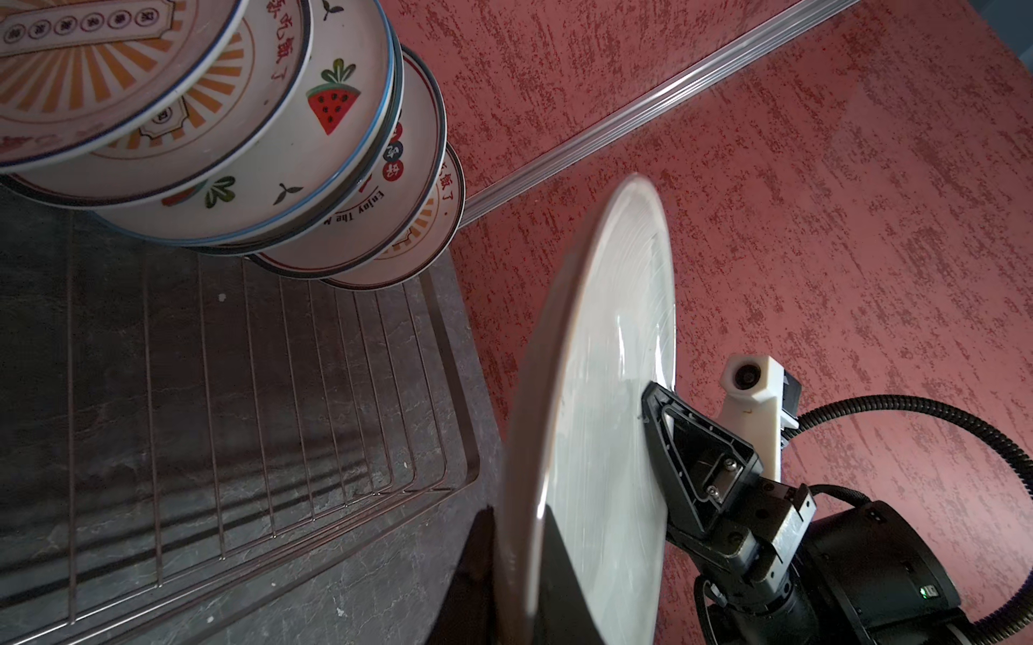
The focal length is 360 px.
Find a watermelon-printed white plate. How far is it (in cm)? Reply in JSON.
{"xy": [310, 151], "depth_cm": 21.7}
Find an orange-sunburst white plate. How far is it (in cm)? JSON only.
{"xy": [410, 253], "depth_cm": 34.9}
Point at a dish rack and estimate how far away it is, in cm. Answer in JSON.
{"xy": [242, 424], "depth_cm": 26.5}
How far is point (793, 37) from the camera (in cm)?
64.4
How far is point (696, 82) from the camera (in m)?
0.678
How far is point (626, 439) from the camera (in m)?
0.191
